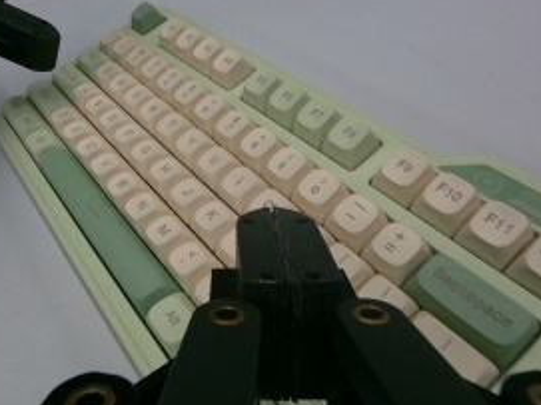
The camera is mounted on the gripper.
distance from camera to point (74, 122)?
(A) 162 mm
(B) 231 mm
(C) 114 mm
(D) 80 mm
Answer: B
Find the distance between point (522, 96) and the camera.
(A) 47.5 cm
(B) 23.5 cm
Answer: B
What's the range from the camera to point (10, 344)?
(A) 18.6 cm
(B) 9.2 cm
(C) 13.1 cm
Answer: A
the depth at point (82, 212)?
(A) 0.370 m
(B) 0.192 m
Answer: B
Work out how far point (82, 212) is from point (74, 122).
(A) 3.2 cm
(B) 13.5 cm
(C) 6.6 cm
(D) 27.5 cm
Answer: C
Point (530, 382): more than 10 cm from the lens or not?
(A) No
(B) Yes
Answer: A
